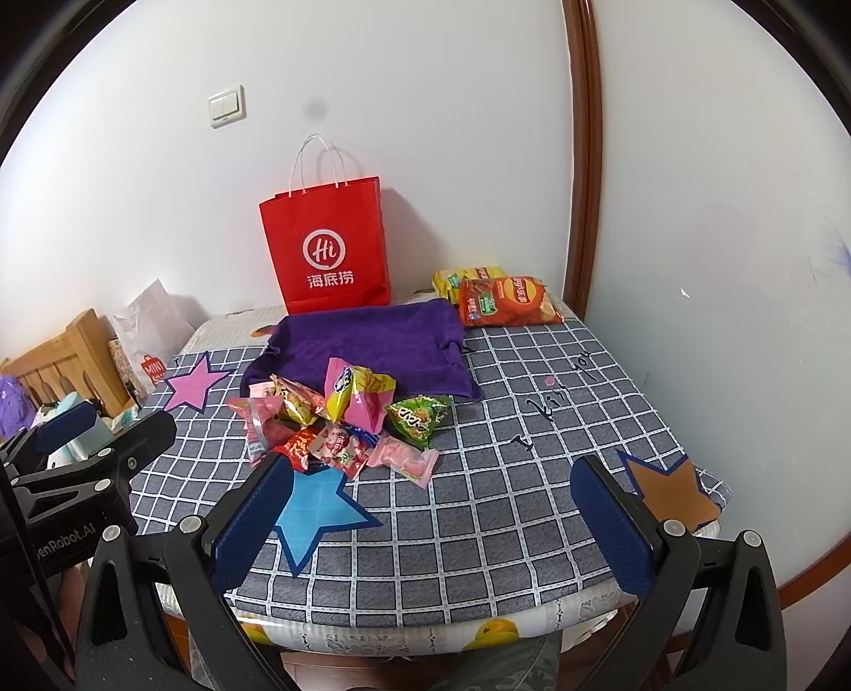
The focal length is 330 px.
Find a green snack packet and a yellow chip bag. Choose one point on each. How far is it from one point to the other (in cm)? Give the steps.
Green snack packet: at (415, 416), depth ≈ 39.2 cm
Yellow chip bag: at (447, 281), depth ≈ 66.8 cm
Gap across the image ≈ 23.8 cm
Depth gap = 66.8 − 39.2 = 27.6 cm
Distance = √(gap across the image² + depth gap²) = √(23.8² + 27.6²) = 36.4 cm
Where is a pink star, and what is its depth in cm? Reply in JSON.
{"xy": [190, 389], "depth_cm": 49.8}
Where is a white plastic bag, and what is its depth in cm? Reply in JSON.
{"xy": [152, 329], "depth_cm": 57.3}
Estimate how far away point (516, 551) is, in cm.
28.1
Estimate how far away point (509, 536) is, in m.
0.295
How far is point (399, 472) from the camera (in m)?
0.360
